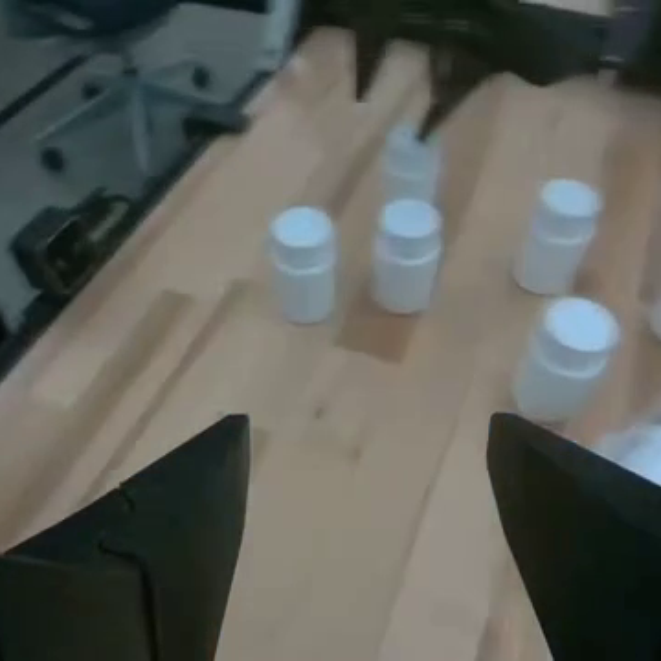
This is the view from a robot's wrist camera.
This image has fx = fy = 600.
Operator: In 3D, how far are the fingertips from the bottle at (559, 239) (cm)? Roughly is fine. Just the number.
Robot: 31
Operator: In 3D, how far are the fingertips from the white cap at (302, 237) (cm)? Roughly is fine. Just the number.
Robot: 25
